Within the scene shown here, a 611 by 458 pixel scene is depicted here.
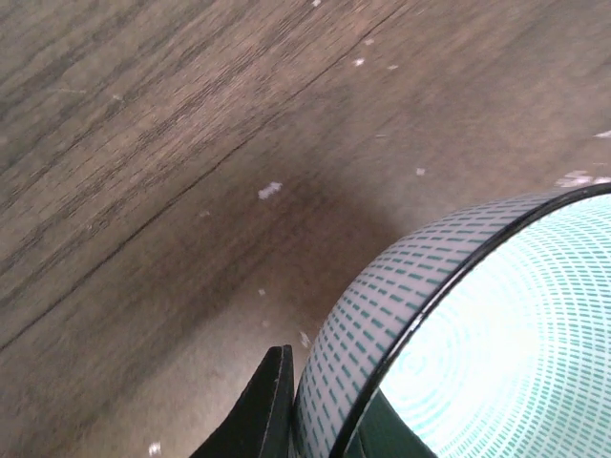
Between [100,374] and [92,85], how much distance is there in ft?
0.344

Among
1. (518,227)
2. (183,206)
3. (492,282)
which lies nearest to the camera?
(518,227)

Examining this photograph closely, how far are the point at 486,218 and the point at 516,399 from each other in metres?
0.089

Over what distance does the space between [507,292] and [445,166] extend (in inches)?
2.34

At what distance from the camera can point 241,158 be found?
141 mm

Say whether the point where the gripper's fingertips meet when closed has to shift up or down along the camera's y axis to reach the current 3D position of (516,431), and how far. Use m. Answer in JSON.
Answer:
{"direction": "down", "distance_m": 0.031}

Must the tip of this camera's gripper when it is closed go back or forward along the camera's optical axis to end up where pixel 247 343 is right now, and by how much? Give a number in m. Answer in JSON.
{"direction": "forward", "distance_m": 0.050}

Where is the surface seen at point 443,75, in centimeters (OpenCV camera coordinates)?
(5.5, -6.4, 15.2)

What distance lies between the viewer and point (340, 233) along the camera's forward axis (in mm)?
148

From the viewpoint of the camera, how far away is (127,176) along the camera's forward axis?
0.135 meters

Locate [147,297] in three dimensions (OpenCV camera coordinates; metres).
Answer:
(-0.060, 0.024, 0.138)

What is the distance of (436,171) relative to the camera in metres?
0.154

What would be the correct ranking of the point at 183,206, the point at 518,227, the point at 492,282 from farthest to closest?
the point at 183,206
the point at 492,282
the point at 518,227

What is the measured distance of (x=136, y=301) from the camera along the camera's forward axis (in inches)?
5.41

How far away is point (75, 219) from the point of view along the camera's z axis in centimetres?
13.3

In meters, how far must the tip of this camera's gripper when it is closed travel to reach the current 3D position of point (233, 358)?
0.059

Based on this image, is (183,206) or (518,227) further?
(183,206)

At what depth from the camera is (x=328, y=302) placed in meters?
0.149

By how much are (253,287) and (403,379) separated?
0.207ft

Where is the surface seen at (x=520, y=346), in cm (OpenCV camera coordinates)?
(7.0, 3.8, 12.3)

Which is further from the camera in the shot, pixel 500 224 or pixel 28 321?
pixel 28 321

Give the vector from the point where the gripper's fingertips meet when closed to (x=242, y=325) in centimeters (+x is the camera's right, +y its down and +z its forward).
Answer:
(-2.7, 0.1, 4.9)

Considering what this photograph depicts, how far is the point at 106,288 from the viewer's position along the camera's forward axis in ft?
0.444

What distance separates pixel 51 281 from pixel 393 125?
5.56 inches

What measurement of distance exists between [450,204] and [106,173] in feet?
0.439

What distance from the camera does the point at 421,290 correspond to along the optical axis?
62 mm

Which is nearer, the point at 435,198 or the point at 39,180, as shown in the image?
the point at 39,180
